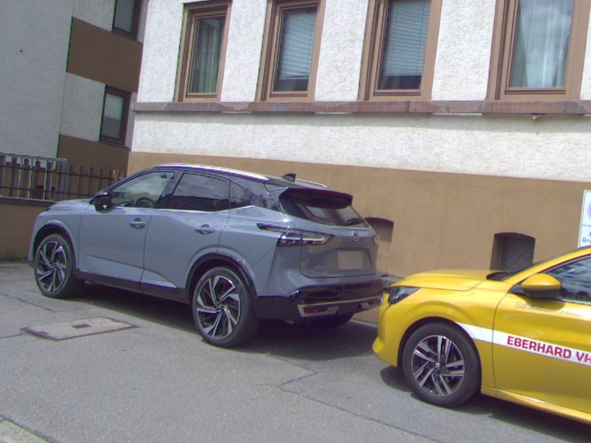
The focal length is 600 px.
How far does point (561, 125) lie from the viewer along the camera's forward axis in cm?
619

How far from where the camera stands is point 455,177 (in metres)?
6.91

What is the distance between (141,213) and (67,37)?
442 inches

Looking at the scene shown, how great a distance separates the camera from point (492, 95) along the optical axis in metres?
6.75

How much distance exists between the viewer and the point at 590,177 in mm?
5975

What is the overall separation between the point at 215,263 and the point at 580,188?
3.86m

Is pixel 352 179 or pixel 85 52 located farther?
pixel 85 52

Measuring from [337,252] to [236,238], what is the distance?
948 mm

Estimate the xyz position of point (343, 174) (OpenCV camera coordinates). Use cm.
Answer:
(65, -60, 794)

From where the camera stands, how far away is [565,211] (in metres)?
6.09

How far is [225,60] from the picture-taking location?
375 inches

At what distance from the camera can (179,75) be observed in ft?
33.6

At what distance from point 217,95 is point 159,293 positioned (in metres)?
4.37

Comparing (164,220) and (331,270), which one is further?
(164,220)

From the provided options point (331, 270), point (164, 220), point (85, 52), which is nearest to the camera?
point (331, 270)

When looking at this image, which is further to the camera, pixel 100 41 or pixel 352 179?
pixel 100 41

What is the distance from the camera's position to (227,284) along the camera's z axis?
18.5 ft

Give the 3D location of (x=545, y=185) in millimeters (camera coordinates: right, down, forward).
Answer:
(2744, -386, 6242)

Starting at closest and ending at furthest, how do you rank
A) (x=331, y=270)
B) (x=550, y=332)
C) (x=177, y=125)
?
(x=550, y=332), (x=331, y=270), (x=177, y=125)

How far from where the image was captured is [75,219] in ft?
23.0

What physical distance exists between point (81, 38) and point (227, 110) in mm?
8705

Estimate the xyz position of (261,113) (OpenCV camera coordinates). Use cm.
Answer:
(-47, -153, 903)

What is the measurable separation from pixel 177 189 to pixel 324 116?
8.82 ft
